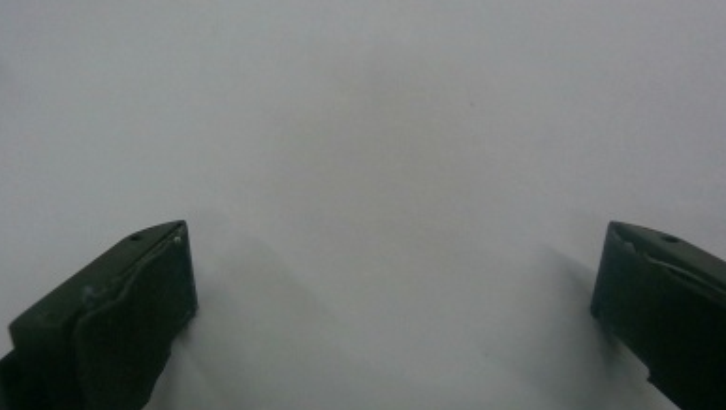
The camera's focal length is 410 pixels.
### closer one? the spot at 499,6 / the spot at 365,369
The spot at 365,369.

### closer one? the spot at 284,388 / the spot at 371,168
The spot at 284,388.

### closer one? the spot at 108,91 / the spot at 437,262
The spot at 437,262.

### distance camera the spot at 520,128
Answer in inches. No need to be exact.
Approximately 5 inches.

